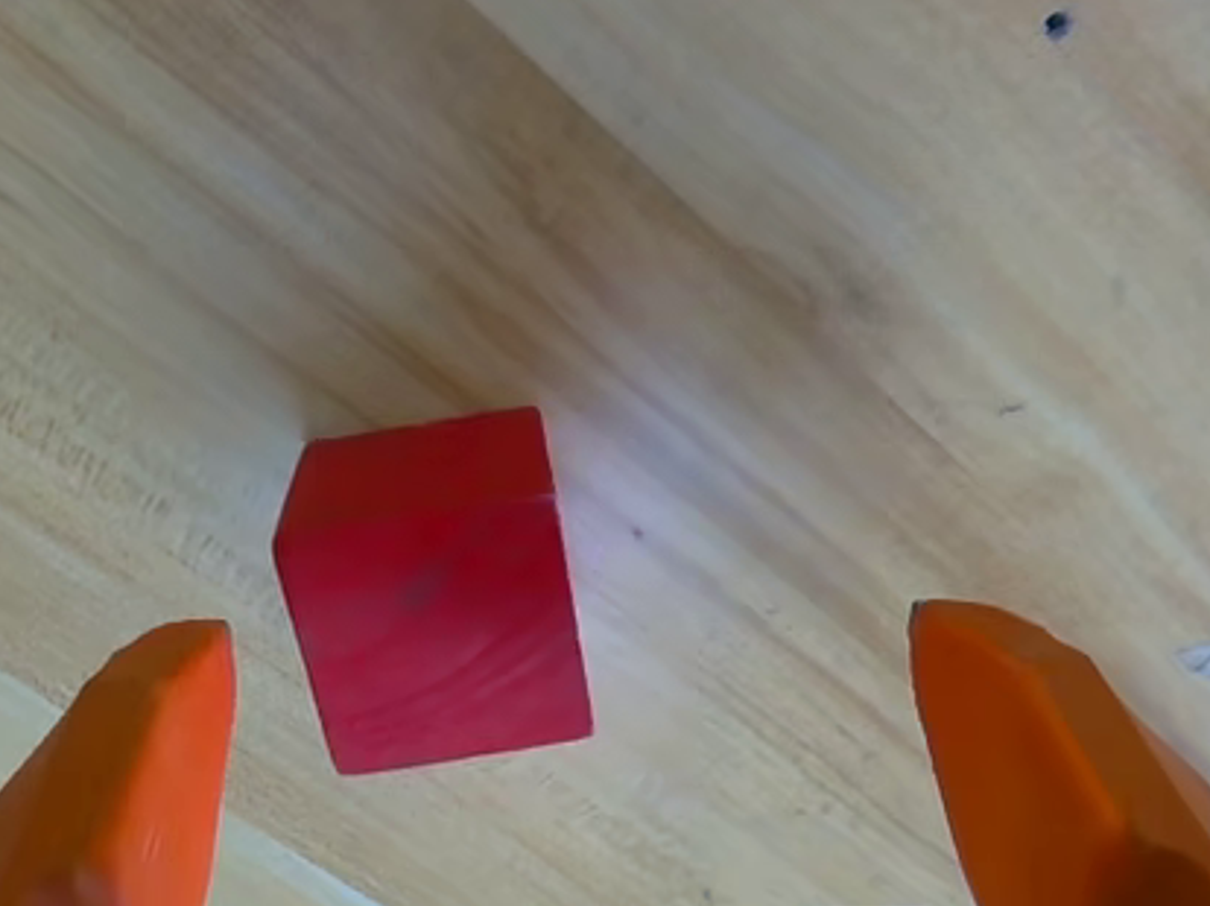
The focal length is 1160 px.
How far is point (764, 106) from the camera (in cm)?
17.2
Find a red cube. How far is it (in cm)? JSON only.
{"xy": [419, 550], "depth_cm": 15.4}
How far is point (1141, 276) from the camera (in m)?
0.185
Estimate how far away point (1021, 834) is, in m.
0.114
